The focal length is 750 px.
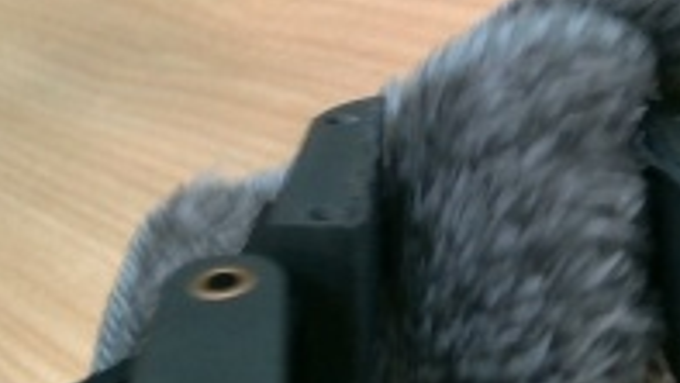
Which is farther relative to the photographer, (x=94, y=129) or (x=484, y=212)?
(x=94, y=129)

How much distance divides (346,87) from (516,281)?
17.6 cm

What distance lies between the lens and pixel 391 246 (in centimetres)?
9.0

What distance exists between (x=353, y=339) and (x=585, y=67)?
3.9 cm

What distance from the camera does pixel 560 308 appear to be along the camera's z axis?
0.258ft

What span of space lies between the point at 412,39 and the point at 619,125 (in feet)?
0.609

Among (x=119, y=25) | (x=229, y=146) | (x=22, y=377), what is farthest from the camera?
(x=119, y=25)

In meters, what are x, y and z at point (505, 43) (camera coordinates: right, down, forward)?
(0.019, -0.017, 0.085)

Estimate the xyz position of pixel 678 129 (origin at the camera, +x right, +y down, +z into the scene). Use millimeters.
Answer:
(41, -7, 87)

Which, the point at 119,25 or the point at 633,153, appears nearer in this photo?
the point at 633,153

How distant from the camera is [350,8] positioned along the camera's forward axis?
28.7 cm

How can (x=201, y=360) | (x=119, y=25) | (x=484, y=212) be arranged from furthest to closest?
(x=119, y=25), (x=484, y=212), (x=201, y=360)

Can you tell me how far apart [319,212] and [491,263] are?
0.79 inches

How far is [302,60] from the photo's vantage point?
26.9 cm

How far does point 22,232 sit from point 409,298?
0.180 meters

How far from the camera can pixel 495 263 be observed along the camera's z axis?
0.082 m

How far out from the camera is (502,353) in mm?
81

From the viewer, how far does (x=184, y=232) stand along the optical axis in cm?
11.0

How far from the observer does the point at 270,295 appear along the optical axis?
70mm

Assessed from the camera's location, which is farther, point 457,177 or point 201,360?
point 457,177

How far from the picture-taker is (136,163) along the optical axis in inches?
9.73

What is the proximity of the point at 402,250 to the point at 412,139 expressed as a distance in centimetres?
1.3

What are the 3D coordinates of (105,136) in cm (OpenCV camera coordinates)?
(-7.7, -1.9, 26.2)
